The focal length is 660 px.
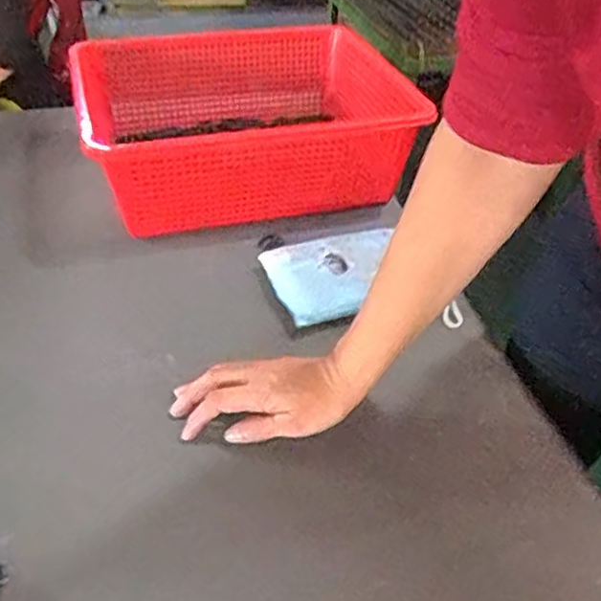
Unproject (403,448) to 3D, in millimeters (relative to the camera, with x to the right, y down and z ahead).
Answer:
(82, 117, 522)

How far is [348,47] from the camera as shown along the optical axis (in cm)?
94.8

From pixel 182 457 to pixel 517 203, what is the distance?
31.4 centimetres

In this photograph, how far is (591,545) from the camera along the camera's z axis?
0.465 m

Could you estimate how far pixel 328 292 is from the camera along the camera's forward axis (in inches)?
25.69

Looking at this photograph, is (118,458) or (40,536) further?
(118,458)

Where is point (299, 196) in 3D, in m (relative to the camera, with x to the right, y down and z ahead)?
(-0.002, -0.122, 0.775)

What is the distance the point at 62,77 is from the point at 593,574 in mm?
1284

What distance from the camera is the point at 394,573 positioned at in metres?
0.449

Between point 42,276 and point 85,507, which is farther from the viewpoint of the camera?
point 42,276

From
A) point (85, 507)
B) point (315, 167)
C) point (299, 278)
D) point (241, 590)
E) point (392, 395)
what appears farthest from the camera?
point (315, 167)

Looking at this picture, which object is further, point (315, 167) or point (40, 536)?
point (315, 167)

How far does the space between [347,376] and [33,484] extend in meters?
0.247

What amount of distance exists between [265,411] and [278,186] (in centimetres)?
32.4

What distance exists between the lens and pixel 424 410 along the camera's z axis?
1.829ft

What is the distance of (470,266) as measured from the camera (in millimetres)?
468

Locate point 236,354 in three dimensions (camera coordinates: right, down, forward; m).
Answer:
(-0.061, 0.052, 0.632)

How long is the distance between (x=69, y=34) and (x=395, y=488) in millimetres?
1442

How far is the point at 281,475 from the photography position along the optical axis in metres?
0.498

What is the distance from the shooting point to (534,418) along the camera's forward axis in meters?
0.558

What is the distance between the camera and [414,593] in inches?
17.31

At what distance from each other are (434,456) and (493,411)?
77mm

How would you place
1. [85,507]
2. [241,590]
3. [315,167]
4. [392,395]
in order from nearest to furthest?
[241,590], [85,507], [392,395], [315,167]
